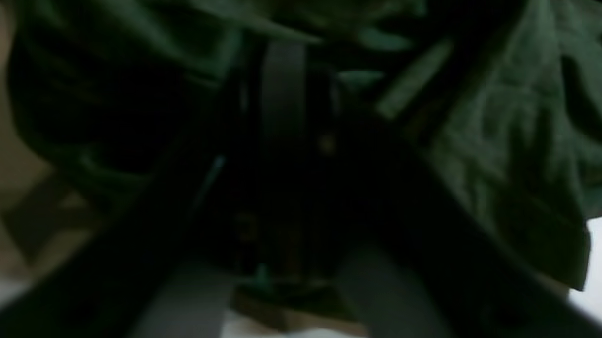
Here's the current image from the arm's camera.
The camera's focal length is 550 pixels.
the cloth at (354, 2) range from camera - 7.1 inches
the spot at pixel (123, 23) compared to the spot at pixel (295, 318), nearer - The spot at pixel (123, 23)
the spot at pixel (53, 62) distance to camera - 7.4 inches
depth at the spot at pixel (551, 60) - 8.0 inches
